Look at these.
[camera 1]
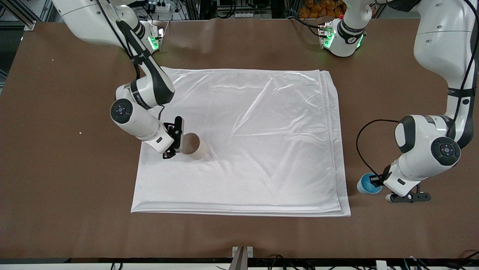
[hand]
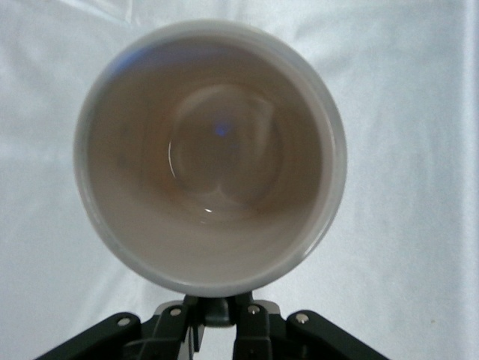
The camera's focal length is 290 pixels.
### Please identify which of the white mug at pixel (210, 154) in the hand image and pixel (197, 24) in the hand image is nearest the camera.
Pixel (197, 24) in the hand image

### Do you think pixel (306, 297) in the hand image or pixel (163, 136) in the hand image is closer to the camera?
Pixel (163, 136) in the hand image

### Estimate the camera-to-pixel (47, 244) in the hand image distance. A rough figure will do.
0.24 meters

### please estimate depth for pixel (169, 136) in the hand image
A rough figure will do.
0.17 meters

